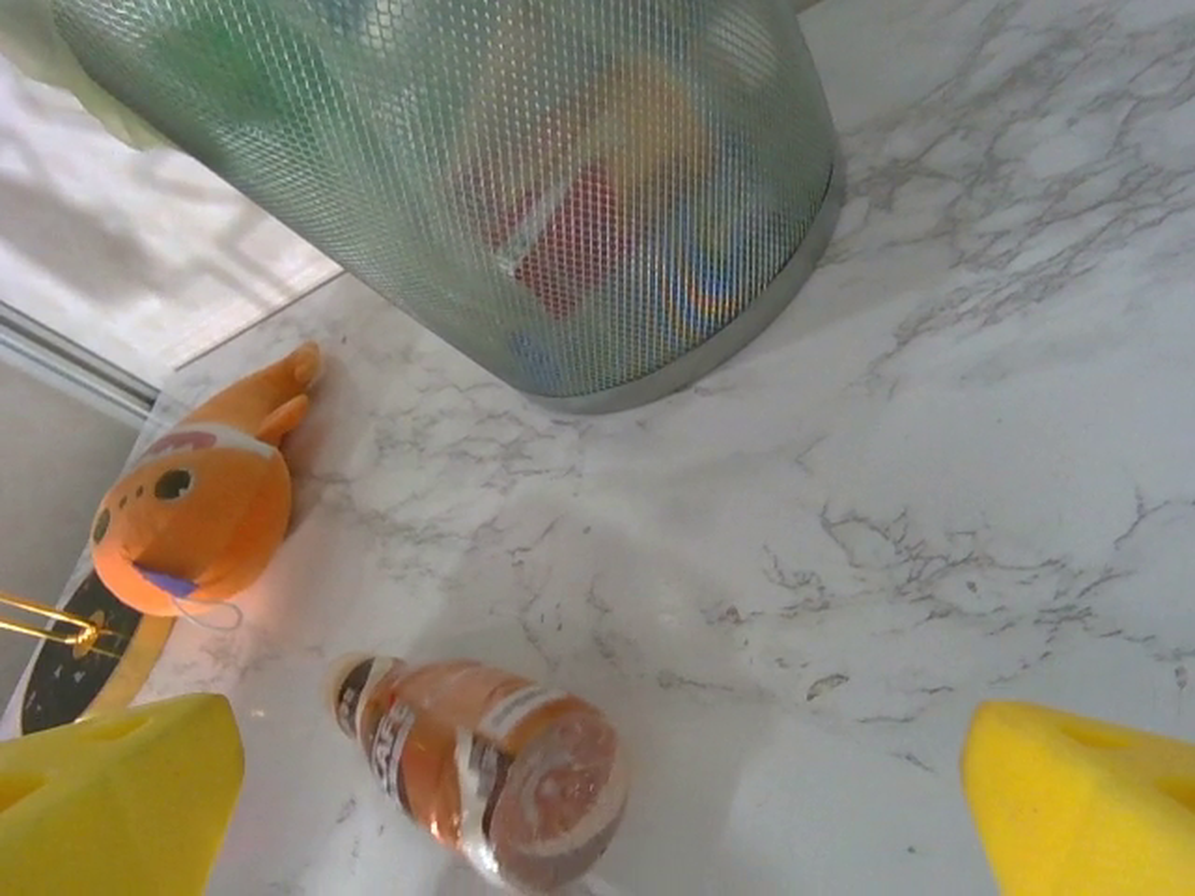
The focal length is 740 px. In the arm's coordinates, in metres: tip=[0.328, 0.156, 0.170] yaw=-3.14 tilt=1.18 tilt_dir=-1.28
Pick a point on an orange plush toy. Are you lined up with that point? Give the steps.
Orange plush toy: pixel (193, 523)
Where the gripper would land if lowered straight down: (933, 886)
Offset right in the image ≈ -0.326 m
Offset up in the image ≈ 0.187 m
Image right, in the arm's axes = (cos(yaw), sin(yaw)) = (cos(-3.14), sin(-3.14)) = (-1.000, -0.002)
Image up, in the arm's axes = (-sin(yaw), cos(yaw)) = (0.002, -1.000)
Move = offset right * image right + offset up * image up = -0.326 * (-1.000, -0.002) + 0.187 * (0.002, -1.000) = (0.326, -0.186) m
New position = tip + move = (0.328, 0.156) + (0.326, -0.186) = (0.654, -0.030) m
Length of the move = sqrt(0.326^2 + (-0.186)^2) = 0.375 m
Lined up (within 0.02 m)? 0.375 >= 0.02, so no
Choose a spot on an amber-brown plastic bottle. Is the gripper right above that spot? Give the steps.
Amber-brown plastic bottle: pixel (499, 764)
Where the gripper would land if lowered straight down: (933, 886)
Offset right in the image ≈ -0.098 m
Offset up in the image ≈ 0.030 m
Image right, in the arm's axes = (cos(yaw), sin(yaw)) = (cos(-3.14), sin(-3.14)) = (-1.000, -0.002)
Image up, in the arm's axes = (-sin(yaw), cos(yaw)) = (0.002, -1.000)
Move = offset right * image right + offset up * image up = -0.098 * (-1.000, -0.002) + 0.030 * (0.002, -1.000) = (0.098, -0.030) m
New position = tip + move = (0.328, 0.156) + (0.098, -0.030) = (0.426, 0.126) m
Length of the move = sqrt(0.098^2 + (-0.030)^2) = 0.102 m
Lined up (within 0.02 m)? 0.102 >= 0.02, so no
